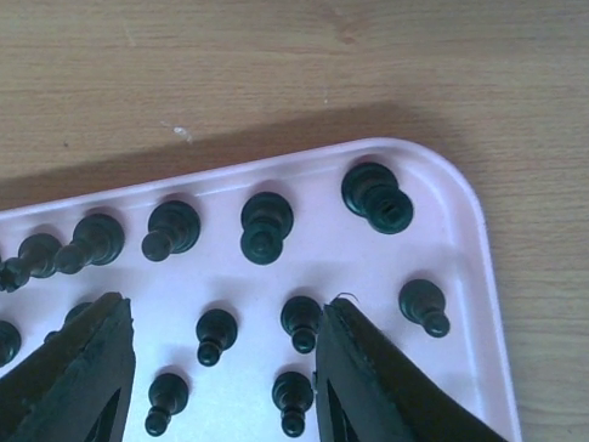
(1) Give the straight-line distance between the pink tray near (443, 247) and the tool tip. Report lengths in cm. Digits only.
Solution: 10.5
